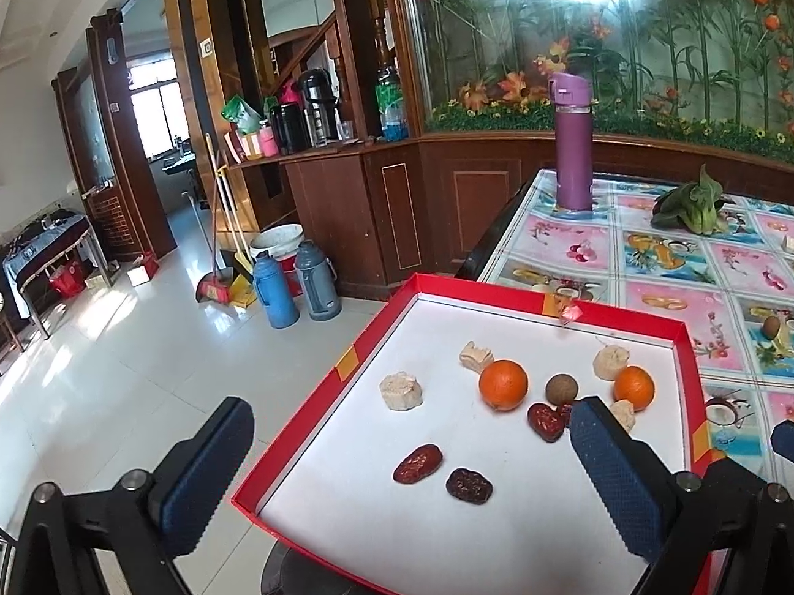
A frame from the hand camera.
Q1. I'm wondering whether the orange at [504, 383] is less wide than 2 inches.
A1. yes

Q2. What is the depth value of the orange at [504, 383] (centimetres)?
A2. 23.5 centimetres

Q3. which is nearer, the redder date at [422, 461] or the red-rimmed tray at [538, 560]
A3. the red-rimmed tray

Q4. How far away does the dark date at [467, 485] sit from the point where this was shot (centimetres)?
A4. 19.1 centimetres

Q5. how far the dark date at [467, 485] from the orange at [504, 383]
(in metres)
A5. 0.072 metres

